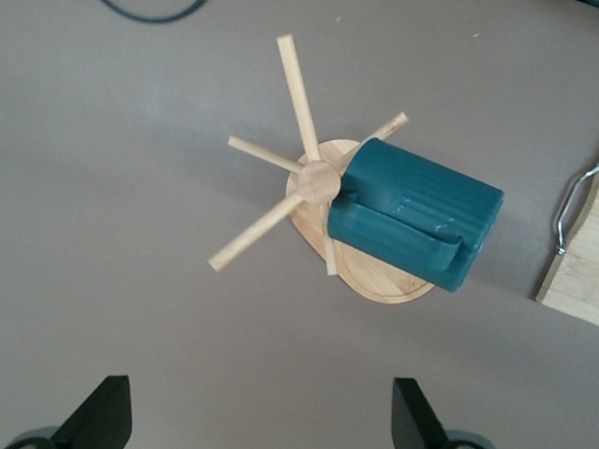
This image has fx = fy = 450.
From the end effector fingertips to the cup @ (415, 227) it is 15.6 cm.
To line the gripper up with the rack @ (314, 175), it needs to move 2.4 cm to the right.
Measured in the wrist cam image, the rack @ (314, 175)'s vertical distance from the end effector's aim line is 8.8 cm up.
The camera depth at the rack @ (314, 175) is 24.3 cm.
